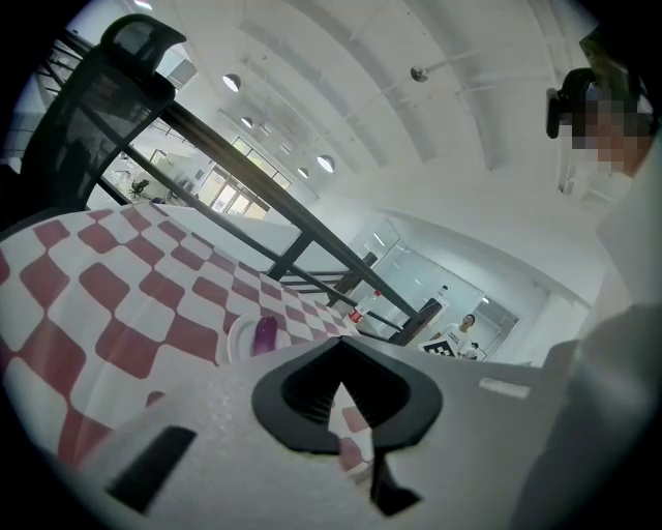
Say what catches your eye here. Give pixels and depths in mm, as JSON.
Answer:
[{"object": "eggplant", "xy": [266, 333], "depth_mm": 305}]

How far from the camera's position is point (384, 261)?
15.136 feet

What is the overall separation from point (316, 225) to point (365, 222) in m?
3.154

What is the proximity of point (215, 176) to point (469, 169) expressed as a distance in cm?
733.6

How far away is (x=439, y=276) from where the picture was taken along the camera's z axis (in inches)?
141.82

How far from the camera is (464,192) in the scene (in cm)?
204.3

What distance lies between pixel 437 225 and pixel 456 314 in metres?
2.175

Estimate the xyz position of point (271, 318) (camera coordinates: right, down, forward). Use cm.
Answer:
(-15.5, 13.2, 35.2)

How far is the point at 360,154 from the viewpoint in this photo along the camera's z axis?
390.6 cm

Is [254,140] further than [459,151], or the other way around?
[254,140]

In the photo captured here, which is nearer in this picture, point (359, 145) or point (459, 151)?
point (459, 151)

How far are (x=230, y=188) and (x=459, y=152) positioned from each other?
666.1cm

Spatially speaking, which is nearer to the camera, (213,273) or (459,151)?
(213,273)

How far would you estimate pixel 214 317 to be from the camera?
0.273 m

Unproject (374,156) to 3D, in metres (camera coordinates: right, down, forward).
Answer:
(1.082, -2.947, 3.743)

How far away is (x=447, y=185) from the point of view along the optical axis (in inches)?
92.57

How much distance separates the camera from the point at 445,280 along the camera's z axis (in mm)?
3462

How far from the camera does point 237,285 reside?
1.355ft
